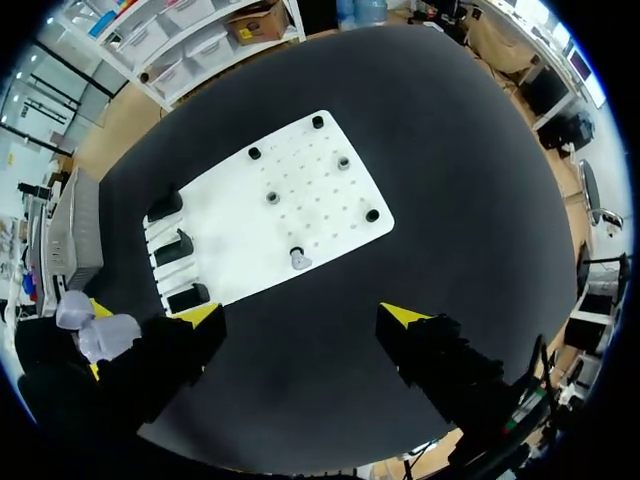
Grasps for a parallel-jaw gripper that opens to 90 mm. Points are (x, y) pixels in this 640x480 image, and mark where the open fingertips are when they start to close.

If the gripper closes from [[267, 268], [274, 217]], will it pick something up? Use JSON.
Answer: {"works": false, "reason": "misses"}

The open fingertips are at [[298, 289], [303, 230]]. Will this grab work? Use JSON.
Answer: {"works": true}

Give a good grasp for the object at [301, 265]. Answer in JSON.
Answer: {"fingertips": [[305, 240], [305, 280]]}

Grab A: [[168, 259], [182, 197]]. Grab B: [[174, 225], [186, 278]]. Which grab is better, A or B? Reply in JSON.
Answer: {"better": "B", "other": "finger_hits_object"}

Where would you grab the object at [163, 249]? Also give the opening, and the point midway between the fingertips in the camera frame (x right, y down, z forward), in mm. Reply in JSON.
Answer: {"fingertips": [[175, 235], [184, 268]], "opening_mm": 43, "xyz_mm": [-153, 22, 219]}

